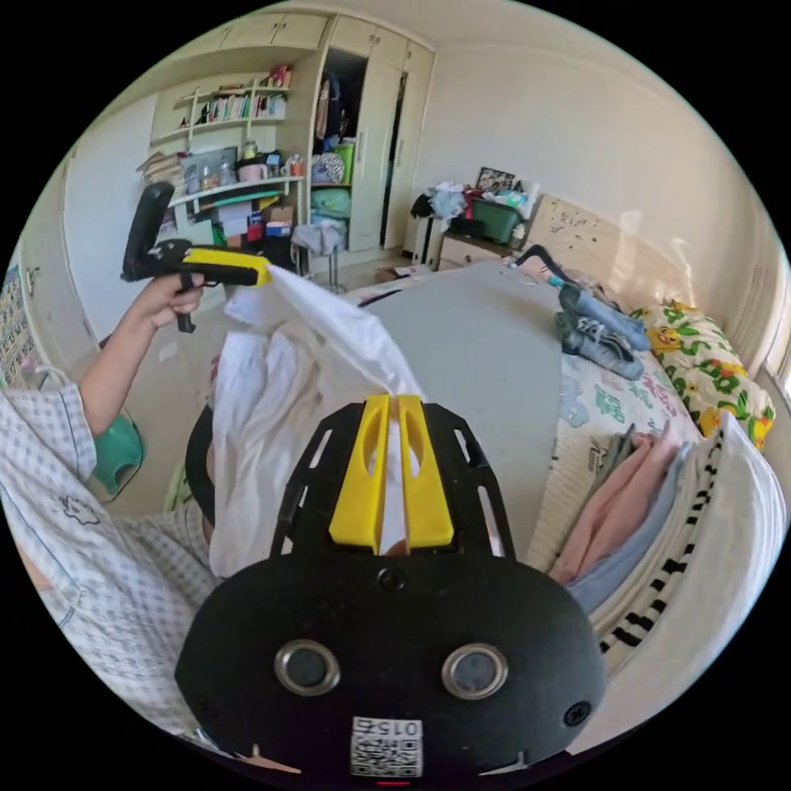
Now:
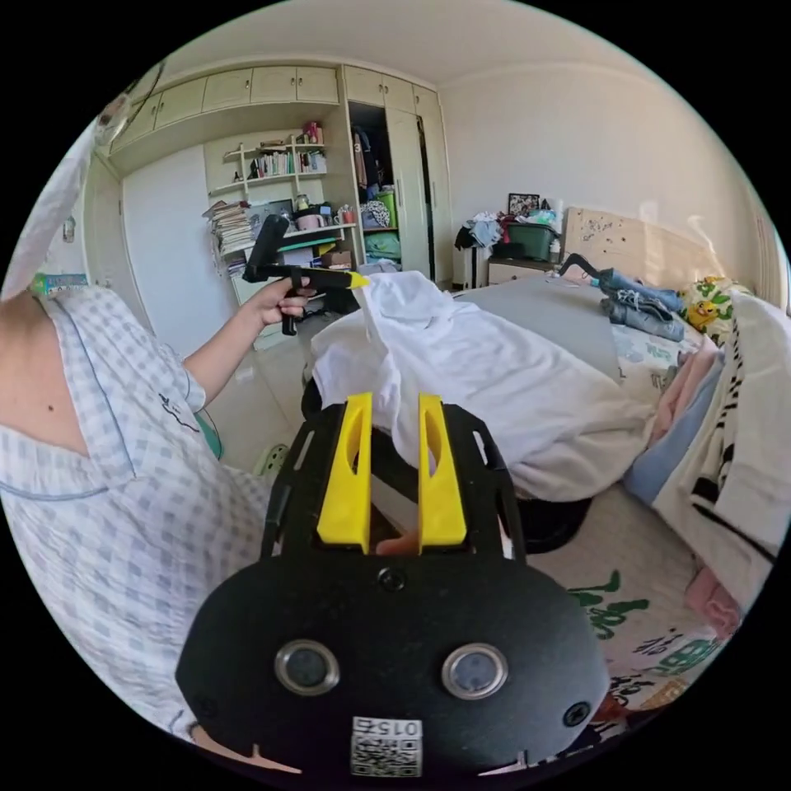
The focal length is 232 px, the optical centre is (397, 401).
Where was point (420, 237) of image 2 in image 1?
[375, 197]
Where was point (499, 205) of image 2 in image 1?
[468, 177]
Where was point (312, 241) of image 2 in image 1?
[252, 194]
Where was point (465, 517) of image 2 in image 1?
on the gripper
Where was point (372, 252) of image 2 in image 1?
[318, 209]
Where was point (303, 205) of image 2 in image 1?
[250, 153]
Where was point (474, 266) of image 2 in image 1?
[427, 238]
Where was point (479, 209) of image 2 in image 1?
[445, 177]
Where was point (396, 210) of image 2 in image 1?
[353, 165]
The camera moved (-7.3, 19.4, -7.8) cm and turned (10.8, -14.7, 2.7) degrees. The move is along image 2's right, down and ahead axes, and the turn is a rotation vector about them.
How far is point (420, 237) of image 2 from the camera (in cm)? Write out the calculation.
In image 1: (375, 197)
Lens distortion: too large to triangulate
Depth: about 263.7 cm
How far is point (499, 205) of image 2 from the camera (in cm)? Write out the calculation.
In image 1: (468, 177)
Lens distortion: too large to triangulate
Depth: about 214.7 cm
